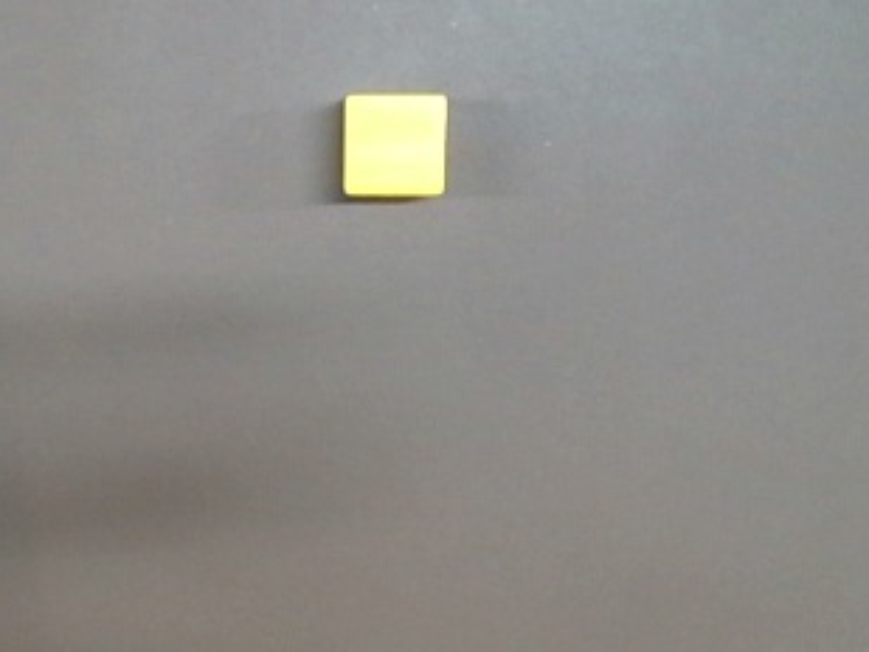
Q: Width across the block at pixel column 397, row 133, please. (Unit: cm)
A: 5 cm
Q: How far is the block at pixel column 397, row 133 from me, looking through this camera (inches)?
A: 21 in
